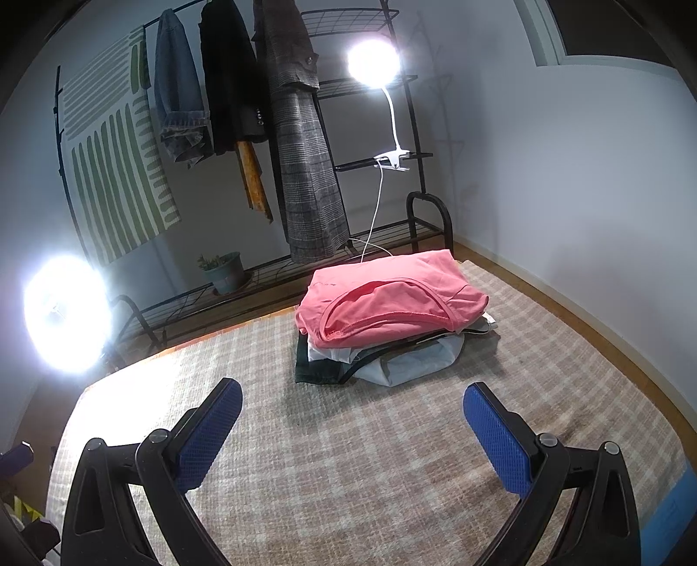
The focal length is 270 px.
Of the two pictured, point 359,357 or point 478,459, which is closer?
point 478,459

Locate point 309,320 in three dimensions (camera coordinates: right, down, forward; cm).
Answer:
(-5.7, 3.0, 36.8)

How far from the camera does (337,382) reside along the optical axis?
361mm

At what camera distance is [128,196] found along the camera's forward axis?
64.5 centimetres

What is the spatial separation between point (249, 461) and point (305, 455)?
74mm

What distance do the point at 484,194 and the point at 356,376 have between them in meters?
1.070

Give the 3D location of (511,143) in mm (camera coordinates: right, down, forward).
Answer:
(612, -595, 772)

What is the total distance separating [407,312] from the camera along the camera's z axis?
36.2 cm

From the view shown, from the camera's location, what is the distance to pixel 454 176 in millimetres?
1197

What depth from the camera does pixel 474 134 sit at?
3.061ft

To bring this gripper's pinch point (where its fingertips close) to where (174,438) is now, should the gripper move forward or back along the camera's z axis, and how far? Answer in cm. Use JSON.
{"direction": "back", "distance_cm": 6.9}

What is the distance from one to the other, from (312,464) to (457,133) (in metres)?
1.350

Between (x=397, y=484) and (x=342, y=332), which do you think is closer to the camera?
(x=397, y=484)

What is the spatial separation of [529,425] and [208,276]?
1.020 meters

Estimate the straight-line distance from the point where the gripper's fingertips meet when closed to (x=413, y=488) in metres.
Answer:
0.195

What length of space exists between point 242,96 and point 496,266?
1185 millimetres

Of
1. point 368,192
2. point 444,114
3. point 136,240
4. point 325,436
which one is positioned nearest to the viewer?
point 325,436

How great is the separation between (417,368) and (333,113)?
1216 millimetres

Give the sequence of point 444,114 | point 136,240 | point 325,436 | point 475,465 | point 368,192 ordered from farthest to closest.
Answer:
point 368,192 → point 444,114 → point 136,240 → point 325,436 → point 475,465

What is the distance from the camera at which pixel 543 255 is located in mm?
832

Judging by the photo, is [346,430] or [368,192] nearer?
[346,430]

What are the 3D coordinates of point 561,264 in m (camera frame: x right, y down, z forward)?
(0.762, -0.122, 0.757)

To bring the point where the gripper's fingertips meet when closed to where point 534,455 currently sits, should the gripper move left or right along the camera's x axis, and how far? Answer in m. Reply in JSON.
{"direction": "right", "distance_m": 0.051}

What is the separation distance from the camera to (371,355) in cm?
36.2

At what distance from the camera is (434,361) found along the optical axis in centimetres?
35.6

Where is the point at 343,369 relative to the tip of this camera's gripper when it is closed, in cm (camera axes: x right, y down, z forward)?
(-1.1, 6.0, 23.2)

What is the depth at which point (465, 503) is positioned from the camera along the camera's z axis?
19.2 centimetres
